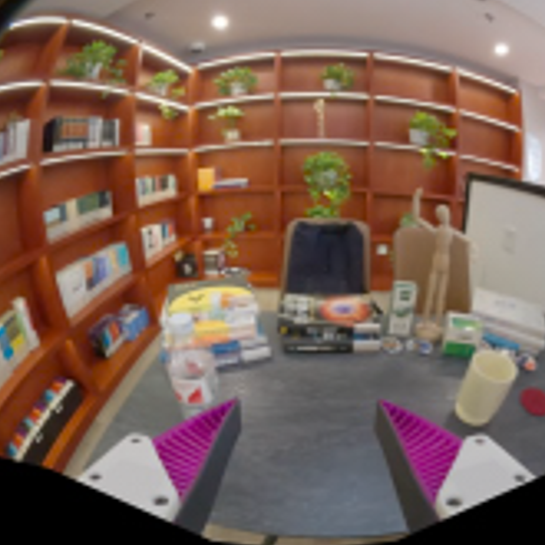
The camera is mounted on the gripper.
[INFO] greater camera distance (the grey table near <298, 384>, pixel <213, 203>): pixel <213, 203>
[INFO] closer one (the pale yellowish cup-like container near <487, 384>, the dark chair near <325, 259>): the pale yellowish cup-like container
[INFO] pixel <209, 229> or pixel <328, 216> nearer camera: pixel <328, 216>
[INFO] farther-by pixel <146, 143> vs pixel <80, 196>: 0.49 m
